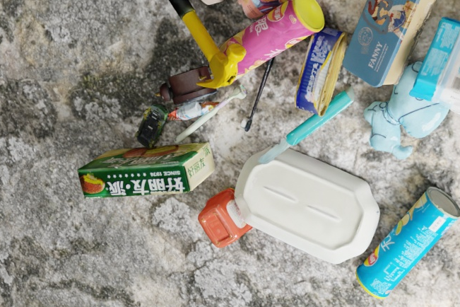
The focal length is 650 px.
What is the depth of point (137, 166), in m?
1.208
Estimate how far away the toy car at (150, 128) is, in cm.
125.7
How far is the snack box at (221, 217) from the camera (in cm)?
122.4
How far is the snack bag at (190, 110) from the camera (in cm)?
120.3
